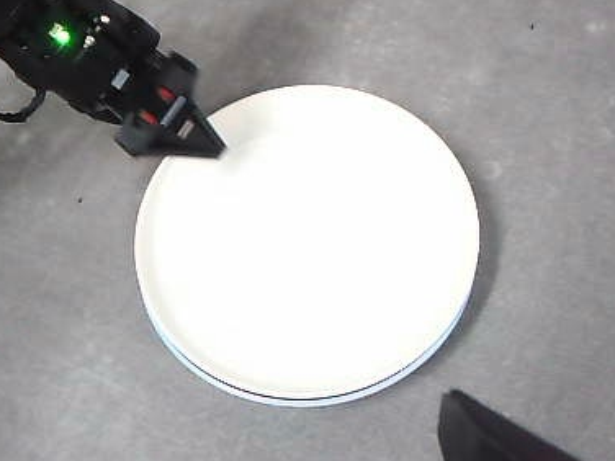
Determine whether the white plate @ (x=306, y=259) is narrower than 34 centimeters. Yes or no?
yes
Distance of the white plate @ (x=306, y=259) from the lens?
roughly 46.5 centimeters
